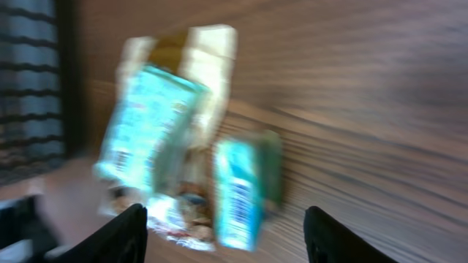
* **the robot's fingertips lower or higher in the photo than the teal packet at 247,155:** lower
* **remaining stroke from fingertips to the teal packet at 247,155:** 0.056 meters
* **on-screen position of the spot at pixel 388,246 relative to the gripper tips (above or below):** below
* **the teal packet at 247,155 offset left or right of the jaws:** 0.010 meters right
